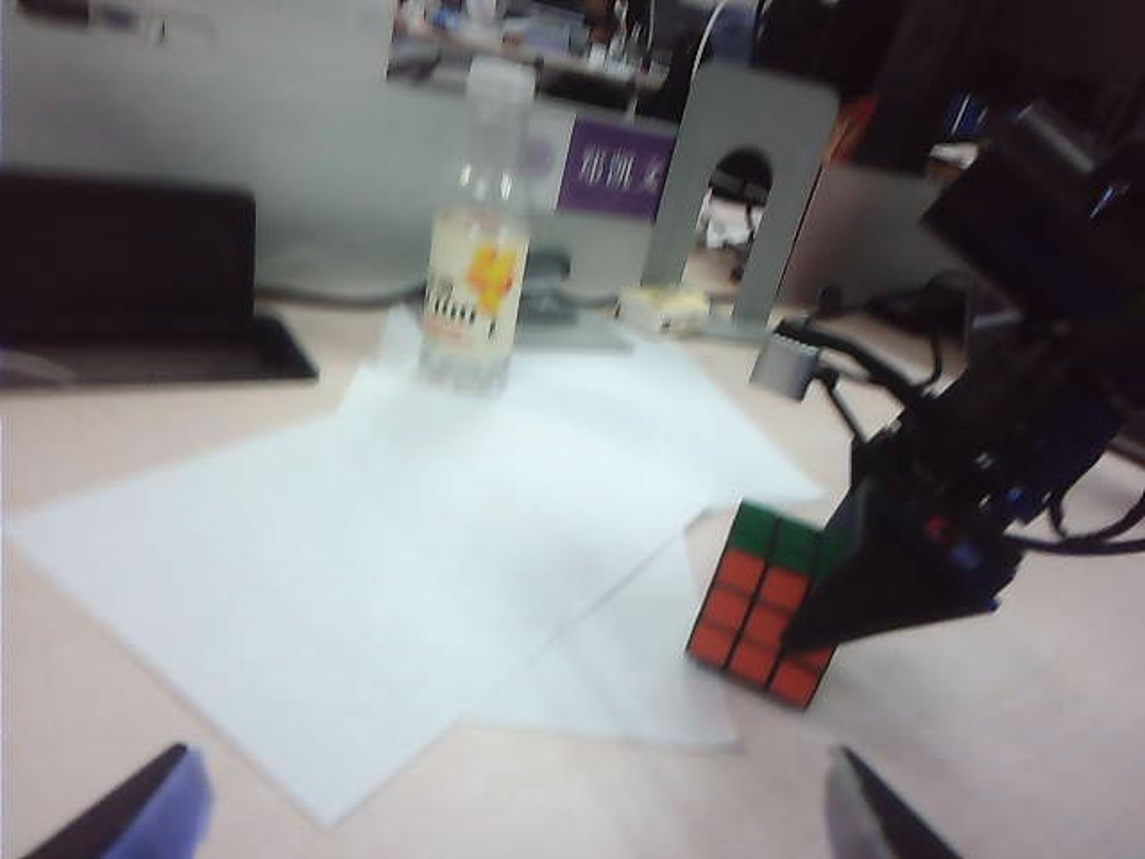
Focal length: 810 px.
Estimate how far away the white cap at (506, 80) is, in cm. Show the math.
Real span ≈ 3.9 cm
Edges: (470, 75), (533, 84)
Span in pixels = √((533 − 470)² + (84 − 75)²) = 64 px
Depth = focal length × real span ÷ span in pixels = 810 × 3.9 ÷ 64 = 49.4 cm
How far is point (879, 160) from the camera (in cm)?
103.1
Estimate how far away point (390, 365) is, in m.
0.591
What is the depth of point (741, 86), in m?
0.753
